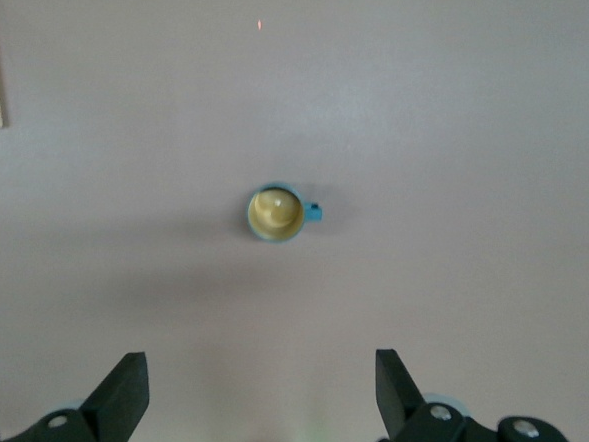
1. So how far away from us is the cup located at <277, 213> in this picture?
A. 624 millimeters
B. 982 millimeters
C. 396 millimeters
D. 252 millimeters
A
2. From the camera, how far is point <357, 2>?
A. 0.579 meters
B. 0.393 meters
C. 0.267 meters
A
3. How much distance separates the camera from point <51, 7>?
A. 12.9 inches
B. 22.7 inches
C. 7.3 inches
B
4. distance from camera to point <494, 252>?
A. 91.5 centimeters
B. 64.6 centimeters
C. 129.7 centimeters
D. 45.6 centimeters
B
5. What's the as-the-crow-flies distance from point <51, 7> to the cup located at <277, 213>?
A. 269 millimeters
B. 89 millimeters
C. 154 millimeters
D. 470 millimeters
D
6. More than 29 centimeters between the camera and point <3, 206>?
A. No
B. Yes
B
